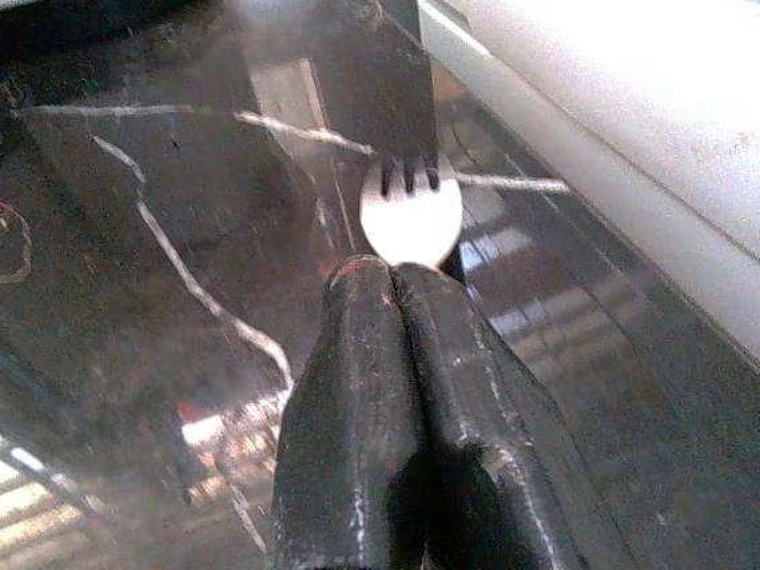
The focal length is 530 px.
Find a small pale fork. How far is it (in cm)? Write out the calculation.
Position in the image: (409, 212)
Edges: (359, 211), (462, 211)
Span in the image = 462 - 359 = 103 px
Real span ≈ 2.8 cm
Distance from the camera = focal length * real span / span in the image = 530 * 2.8 / 103 = 14.4 cm
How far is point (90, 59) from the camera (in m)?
0.295
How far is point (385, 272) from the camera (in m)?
0.092
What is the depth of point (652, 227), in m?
0.188
